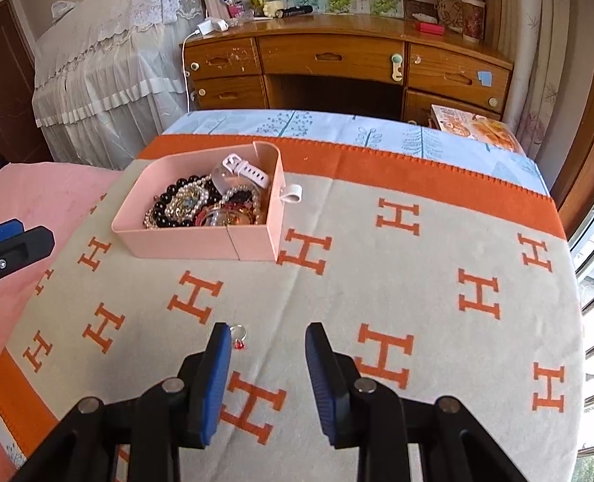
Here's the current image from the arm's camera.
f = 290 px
What depth does the camera see the blanket at pixel 431,271 at? Use a full sentence.
From the lens, the blanket at pixel 431,271 is about 0.244 m away.

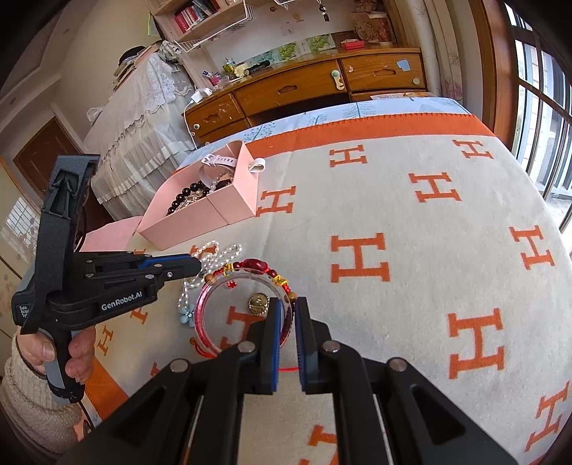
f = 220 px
What depth does the camera see the spot at 172,163 at? Use a full sentence.
From the lens, the spot at 172,163 is about 1.108 m away.

